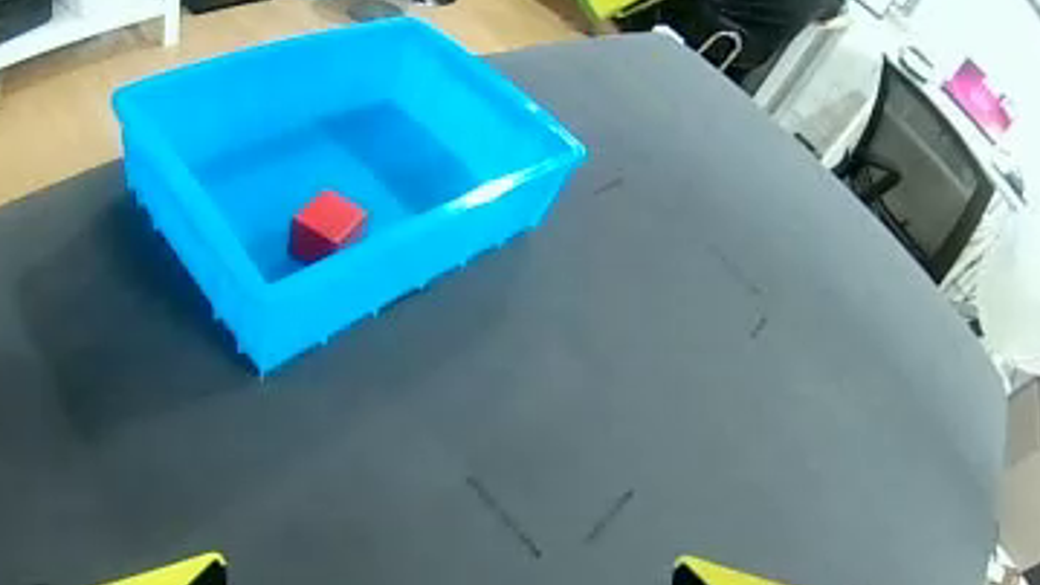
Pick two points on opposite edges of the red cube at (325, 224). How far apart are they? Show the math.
Real size ≈ 4.2 cm
Edges: (292, 254), (351, 203)
Apparent size = √((351 − 292)² + (254 − 203)²) = 78 px
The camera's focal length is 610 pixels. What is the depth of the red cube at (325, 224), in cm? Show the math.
Depth = focal length × real size / apparent size = 610 × 4.2 / 78 = 32.8 cm
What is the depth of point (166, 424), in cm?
25.8
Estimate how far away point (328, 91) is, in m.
0.384
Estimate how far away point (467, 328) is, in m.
0.340
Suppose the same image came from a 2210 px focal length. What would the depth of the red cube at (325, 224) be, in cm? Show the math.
Depth = focal length × real size / apparent size = 2210 × 4.2 / 78 = 119.0 cm
